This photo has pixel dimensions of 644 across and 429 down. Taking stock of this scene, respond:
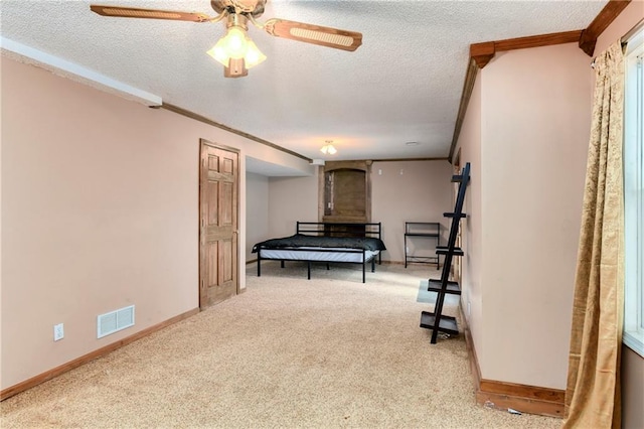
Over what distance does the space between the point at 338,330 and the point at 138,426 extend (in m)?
1.94

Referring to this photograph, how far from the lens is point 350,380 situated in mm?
2494

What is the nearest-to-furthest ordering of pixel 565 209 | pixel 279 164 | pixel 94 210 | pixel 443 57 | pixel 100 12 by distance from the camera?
pixel 100 12 < pixel 565 209 < pixel 443 57 < pixel 94 210 < pixel 279 164

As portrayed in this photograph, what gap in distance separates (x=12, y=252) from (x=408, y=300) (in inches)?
157

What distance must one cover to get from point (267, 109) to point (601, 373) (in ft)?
10.9

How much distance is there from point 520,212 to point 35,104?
129 inches

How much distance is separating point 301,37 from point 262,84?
144 centimetres

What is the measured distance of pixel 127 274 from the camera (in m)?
3.18

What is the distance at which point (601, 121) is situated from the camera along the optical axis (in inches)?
69.1

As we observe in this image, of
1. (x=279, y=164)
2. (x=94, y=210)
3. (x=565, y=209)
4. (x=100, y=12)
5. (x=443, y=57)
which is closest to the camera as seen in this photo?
(x=100, y=12)

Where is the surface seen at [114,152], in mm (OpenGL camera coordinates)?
(-1786, 532, -3039)

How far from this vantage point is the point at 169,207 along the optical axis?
367 centimetres

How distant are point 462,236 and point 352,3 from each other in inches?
119

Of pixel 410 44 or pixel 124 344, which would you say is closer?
pixel 410 44

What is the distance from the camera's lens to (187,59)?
247 cm

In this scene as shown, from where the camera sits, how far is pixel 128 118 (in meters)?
3.17

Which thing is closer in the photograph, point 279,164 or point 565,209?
point 565,209

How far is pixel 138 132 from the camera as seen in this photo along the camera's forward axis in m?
3.28

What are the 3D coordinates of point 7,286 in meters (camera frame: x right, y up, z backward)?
(-2.03, -0.46, -2.28)

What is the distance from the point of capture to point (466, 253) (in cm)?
347

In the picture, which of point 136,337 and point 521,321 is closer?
point 521,321

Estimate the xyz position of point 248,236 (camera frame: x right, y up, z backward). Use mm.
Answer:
(-1607, -470, -7684)

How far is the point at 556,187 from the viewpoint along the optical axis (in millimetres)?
2072
